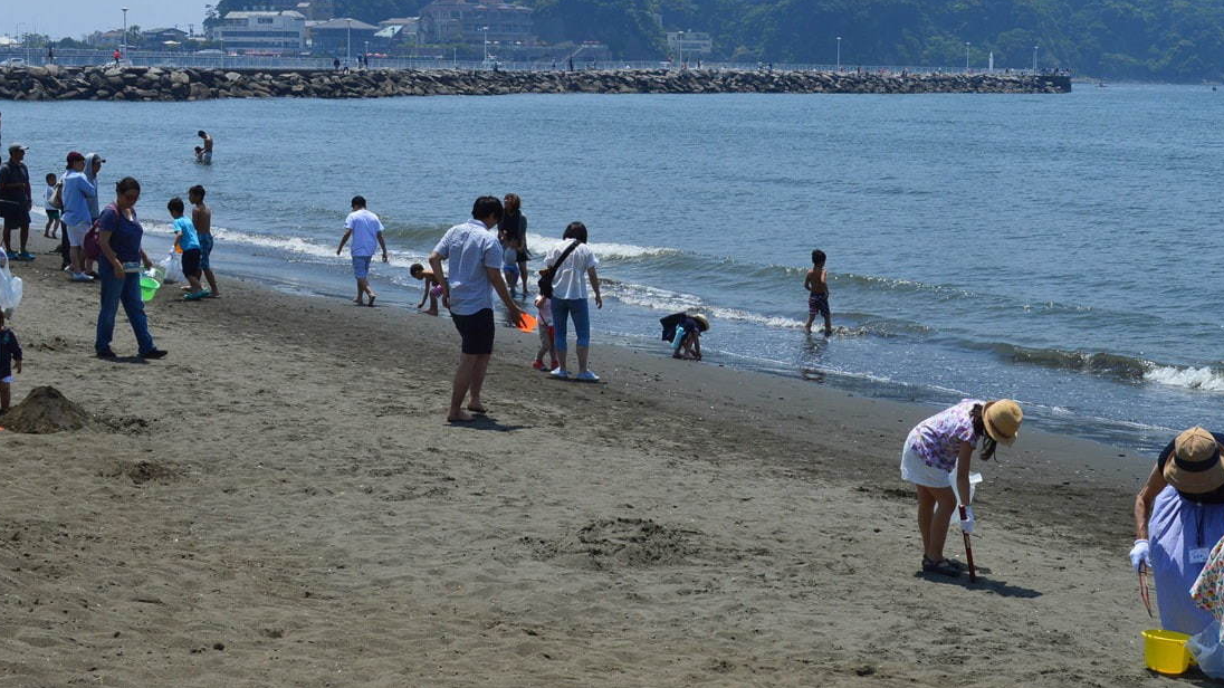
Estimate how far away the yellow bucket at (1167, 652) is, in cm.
718.4
